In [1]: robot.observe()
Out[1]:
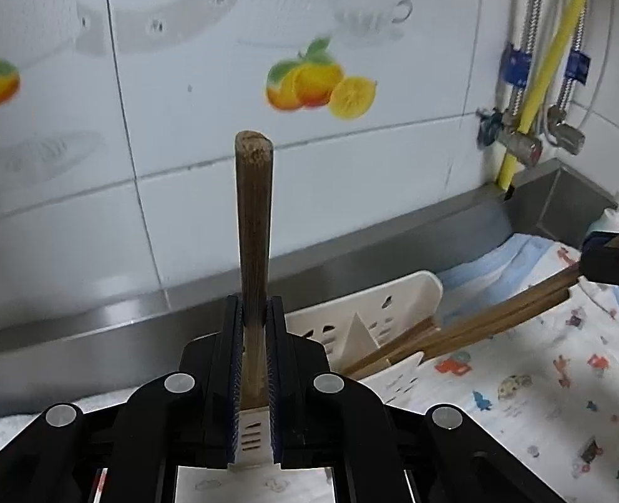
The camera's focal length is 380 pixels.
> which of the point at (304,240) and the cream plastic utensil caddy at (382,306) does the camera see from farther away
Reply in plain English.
I'd go with the point at (304,240).
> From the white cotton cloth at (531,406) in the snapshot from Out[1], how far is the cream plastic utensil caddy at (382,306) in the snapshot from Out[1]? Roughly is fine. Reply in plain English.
Around 10 inches.
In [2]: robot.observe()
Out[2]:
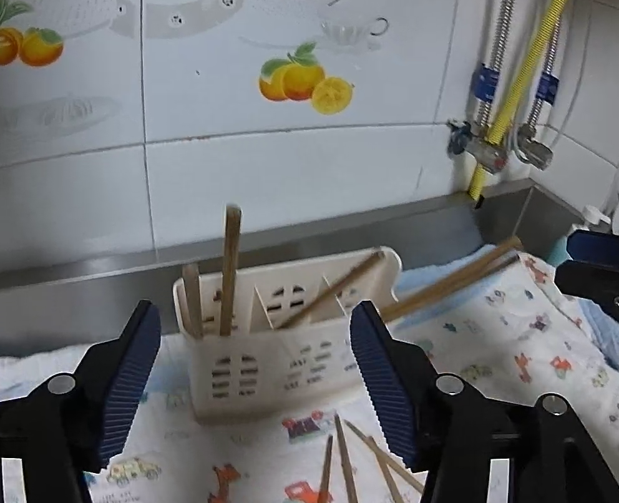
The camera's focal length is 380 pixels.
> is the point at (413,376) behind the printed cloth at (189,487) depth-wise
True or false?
false
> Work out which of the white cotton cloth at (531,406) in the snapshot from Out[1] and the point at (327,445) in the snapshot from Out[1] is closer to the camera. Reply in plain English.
The point at (327,445) in the snapshot from Out[1].
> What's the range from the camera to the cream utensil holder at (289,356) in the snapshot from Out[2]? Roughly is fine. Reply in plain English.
Roughly 11 inches.
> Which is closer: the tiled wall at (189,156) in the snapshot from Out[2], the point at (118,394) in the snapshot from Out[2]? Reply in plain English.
The point at (118,394) in the snapshot from Out[2].
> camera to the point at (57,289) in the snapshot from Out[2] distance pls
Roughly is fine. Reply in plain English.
Roughly 12 inches from the viewpoint.
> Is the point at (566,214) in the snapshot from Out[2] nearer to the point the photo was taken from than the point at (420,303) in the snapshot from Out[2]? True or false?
false
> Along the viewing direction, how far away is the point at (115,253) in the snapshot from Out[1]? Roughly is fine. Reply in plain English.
It's roughly 11 inches from the lens.
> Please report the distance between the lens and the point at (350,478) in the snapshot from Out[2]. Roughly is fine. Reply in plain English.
Looks like 12 inches.
